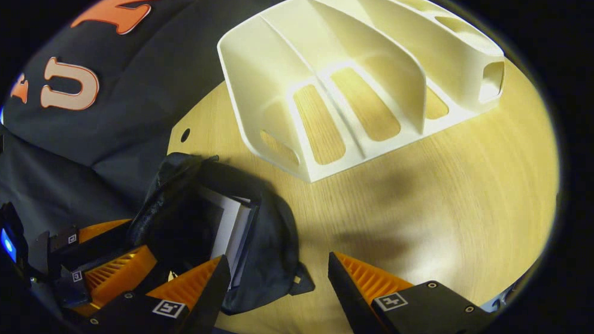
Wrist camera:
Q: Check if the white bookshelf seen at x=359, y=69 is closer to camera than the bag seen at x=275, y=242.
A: no
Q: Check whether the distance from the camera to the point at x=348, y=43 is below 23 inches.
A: yes
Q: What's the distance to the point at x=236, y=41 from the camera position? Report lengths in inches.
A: 9.0
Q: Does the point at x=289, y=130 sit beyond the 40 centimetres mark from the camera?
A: no
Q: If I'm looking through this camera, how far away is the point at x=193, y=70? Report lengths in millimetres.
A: 457
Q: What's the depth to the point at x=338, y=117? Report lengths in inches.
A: 10.7
